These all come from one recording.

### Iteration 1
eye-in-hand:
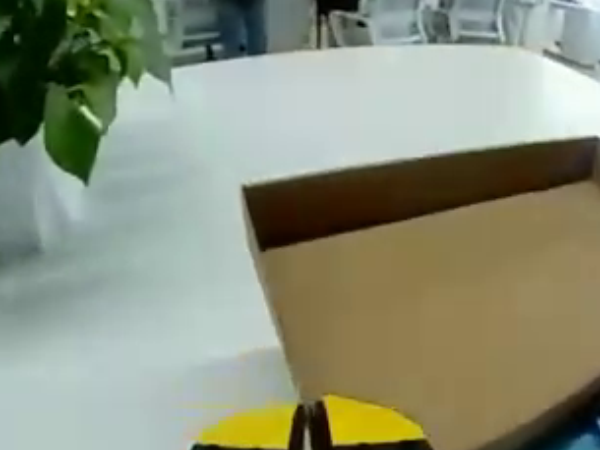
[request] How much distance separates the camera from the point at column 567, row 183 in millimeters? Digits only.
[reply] 266
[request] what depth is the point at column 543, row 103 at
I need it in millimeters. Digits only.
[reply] 662

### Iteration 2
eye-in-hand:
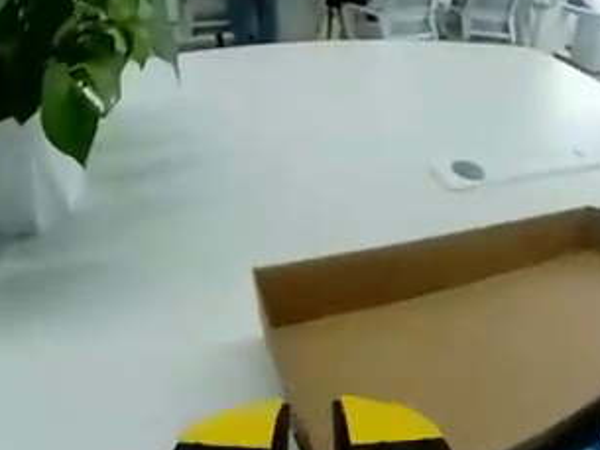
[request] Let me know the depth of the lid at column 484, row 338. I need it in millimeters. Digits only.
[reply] 211
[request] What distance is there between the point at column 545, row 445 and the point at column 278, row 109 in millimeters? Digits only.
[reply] 524

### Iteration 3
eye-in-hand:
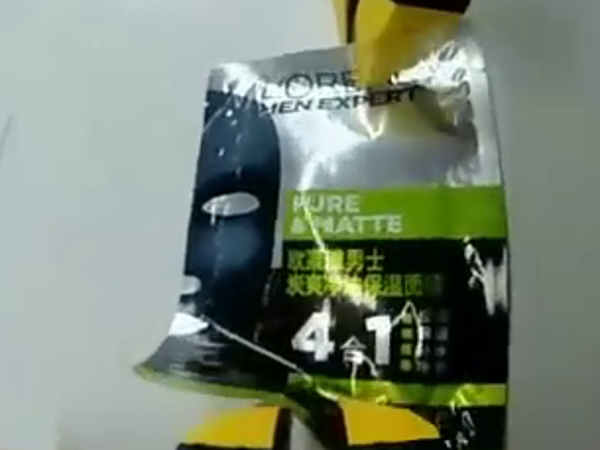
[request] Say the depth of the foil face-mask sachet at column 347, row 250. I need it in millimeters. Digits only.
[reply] 143
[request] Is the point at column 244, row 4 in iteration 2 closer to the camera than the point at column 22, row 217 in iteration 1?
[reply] no

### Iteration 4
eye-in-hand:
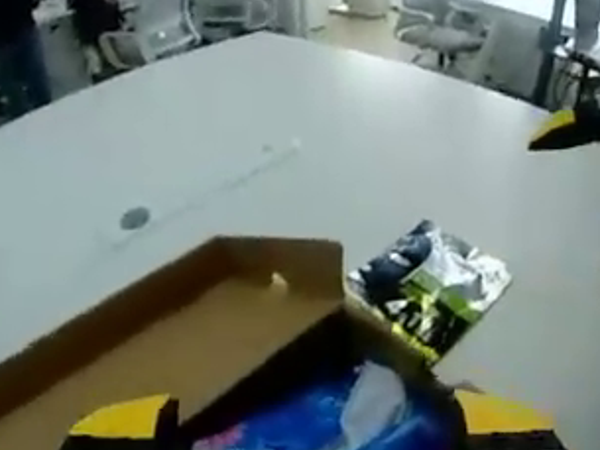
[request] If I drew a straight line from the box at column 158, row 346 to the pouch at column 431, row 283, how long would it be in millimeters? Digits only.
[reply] 248
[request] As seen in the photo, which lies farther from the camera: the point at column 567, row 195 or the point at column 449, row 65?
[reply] point at column 449, row 65
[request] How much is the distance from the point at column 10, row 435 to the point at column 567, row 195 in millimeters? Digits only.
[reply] 657

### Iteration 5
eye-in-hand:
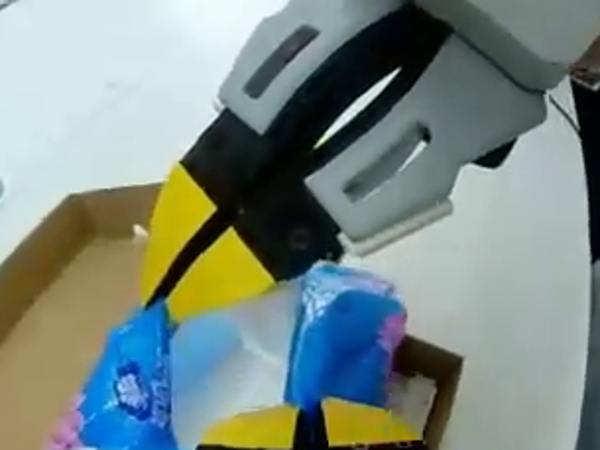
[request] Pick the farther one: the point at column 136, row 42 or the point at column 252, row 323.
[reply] point at column 136, row 42
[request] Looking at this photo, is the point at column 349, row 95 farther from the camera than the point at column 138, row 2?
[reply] no
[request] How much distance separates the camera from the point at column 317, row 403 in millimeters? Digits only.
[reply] 116
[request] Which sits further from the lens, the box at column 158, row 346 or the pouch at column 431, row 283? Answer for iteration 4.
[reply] pouch
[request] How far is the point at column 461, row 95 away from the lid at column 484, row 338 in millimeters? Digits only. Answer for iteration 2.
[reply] 547
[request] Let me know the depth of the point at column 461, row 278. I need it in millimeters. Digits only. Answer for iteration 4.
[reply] 378
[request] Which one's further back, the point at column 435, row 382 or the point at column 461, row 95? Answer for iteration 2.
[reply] point at column 461, row 95
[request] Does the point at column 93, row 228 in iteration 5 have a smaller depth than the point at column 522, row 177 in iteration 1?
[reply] no
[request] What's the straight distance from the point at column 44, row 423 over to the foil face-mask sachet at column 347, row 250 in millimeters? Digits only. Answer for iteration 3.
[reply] 189
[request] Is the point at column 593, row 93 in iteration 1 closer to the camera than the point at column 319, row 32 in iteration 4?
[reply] yes
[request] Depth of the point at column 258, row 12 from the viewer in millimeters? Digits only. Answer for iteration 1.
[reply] 2447
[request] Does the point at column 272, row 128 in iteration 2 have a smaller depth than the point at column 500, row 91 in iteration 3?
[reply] no
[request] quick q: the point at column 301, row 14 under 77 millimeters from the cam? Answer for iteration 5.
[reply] no
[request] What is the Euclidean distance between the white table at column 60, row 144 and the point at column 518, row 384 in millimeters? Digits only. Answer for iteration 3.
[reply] 268
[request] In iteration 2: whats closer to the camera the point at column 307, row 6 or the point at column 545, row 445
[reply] point at column 545, row 445
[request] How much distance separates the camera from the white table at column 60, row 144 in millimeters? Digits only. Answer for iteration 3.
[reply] 227
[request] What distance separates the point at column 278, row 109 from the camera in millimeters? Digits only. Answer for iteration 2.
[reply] 577
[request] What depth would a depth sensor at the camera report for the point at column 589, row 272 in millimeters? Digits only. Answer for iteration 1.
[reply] 201
